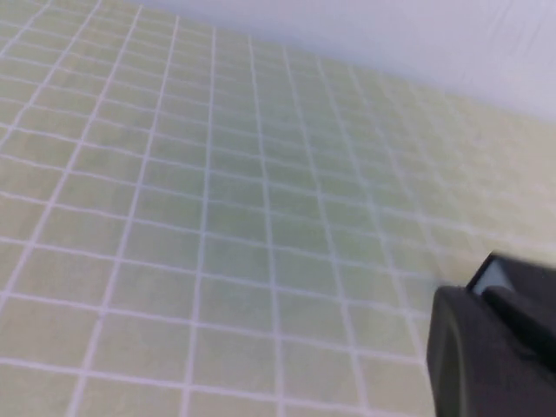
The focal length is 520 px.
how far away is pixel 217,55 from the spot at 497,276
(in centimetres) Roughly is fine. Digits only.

50

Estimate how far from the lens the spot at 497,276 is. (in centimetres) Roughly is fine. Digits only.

37

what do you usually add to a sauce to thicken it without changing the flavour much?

a cornstarch slurry

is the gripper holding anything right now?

no, it doesn't look like it's holding anything that can be seen.

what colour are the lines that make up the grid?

they're a pale, whitish lavender.

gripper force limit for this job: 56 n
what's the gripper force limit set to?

it's set to 56 n.

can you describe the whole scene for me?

it's a slightly blurry view across a flat greenish-beige surface marked with a grid of pale lines. a dark, shiny part pokes in at the lower right, and there's a plain greyish area beyond the far edge. the rest of the surface looks empty.

